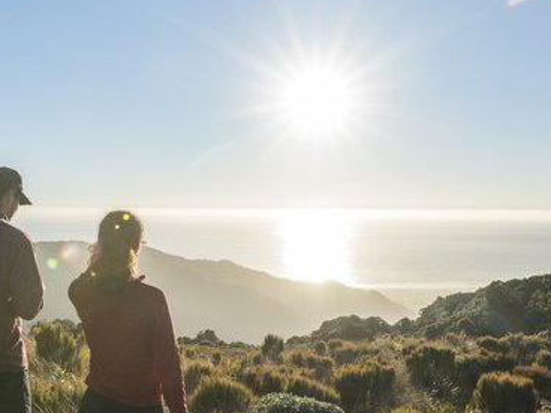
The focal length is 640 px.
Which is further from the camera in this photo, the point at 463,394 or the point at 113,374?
the point at 463,394

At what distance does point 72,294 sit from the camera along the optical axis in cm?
323

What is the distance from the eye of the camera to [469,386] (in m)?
14.0

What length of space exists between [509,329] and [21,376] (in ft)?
106

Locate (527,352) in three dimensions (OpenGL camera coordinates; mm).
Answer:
(6641, -3911, -18641)

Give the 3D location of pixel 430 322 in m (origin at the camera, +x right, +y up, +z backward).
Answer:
(7.84, -6.04, -35.38)

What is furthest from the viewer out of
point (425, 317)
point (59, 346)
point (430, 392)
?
point (425, 317)

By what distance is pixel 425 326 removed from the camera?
3332 cm

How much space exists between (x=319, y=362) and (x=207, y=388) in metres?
8.15

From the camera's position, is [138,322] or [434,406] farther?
[434,406]

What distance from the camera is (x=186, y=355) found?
1535 centimetres

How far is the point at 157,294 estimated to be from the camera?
128 inches

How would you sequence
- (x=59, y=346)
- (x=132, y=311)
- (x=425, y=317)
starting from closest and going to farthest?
(x=132, y=311) → (x=59, y=346) → (x=425, y=317)

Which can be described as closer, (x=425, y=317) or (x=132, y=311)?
(x=132, y=311)

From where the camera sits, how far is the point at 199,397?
8.99 meters

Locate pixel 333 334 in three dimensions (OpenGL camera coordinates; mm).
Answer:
(2336, -5588, -29007)

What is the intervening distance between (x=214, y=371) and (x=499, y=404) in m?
5.24

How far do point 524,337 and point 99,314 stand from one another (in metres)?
21.2

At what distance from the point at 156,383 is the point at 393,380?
1092cm

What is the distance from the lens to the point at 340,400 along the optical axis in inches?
462

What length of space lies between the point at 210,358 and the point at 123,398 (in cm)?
1257

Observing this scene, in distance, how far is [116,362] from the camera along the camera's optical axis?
10.5 ft

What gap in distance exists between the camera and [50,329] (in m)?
11.3
